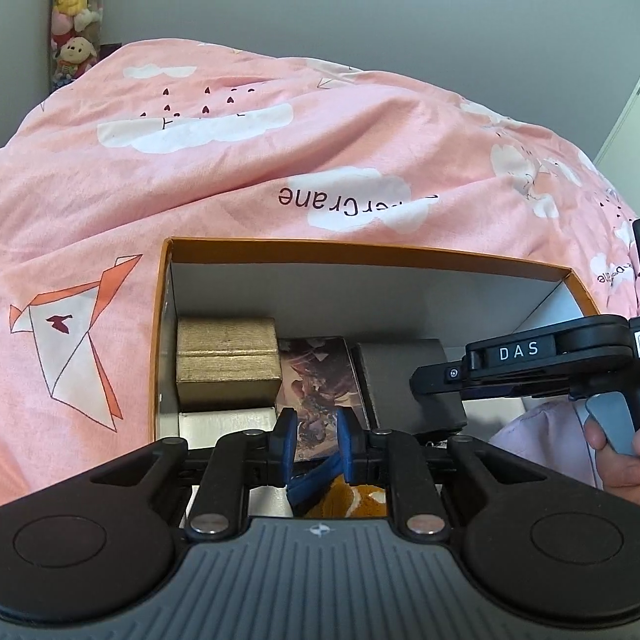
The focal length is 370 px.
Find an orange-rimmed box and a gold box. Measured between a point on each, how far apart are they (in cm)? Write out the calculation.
Orange-rimmed box: at (318, 287), depth ≈ 21.3 cm
Gold box: at (228, 358), depth ≈ 19.5 cm
Gap in the image plane ≈ 6.3 cm
Depth gap = 21.3 - 19.5 = 1.8 cm
Straight-line distance = √(gap in the image plane² + depth gap²) = √(6.3² + 1.8²) = 6.6 cm
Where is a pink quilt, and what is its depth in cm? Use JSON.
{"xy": [45, 234], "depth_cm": 23.0}
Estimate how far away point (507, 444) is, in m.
0.21
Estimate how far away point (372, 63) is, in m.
1.48
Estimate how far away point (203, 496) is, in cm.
6.8
